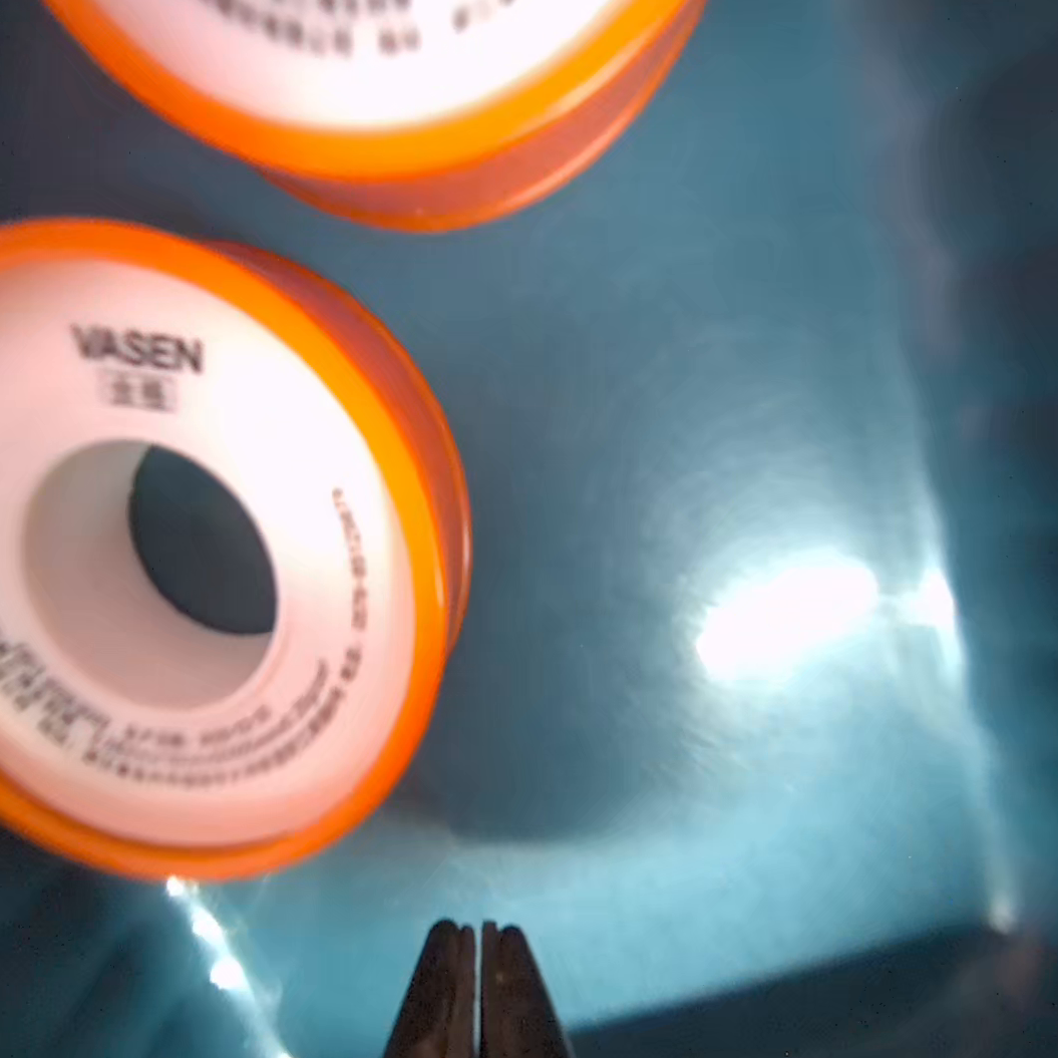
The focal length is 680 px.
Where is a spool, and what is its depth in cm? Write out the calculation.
Pixel: (166, 748)
Endpoints: (72, 857), (195, 243)
Size in the image = √((195 − 72)² + (857 − 243)²) = 626 px
Real size ≈ 7.2 cm
Distance = focal length × real size ÷ size in the image = 680 × 7.2 ÷ 626 = 7.8 cm
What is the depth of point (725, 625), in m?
0.096
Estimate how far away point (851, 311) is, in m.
0.084
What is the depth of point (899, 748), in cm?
9.9
